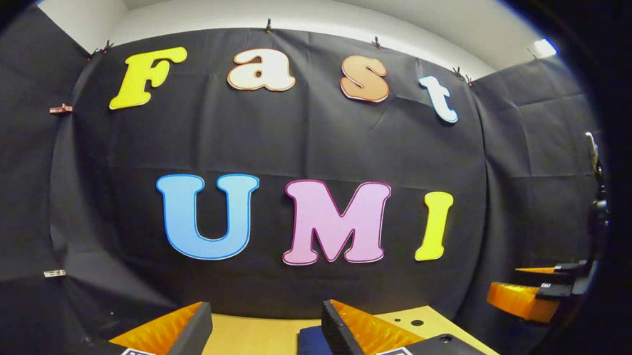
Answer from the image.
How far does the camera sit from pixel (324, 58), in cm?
The camera is 85.9 centimetres from pixel (324, 58).
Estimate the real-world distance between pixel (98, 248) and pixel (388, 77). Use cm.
Approximately 146.4 centimetres.
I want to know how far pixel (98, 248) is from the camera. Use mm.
546 millimetres from the camera.
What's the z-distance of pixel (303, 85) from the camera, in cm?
80.1 centimetres.
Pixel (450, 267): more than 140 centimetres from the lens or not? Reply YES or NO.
NO
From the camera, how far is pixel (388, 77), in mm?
Approximately 882 millimetres.
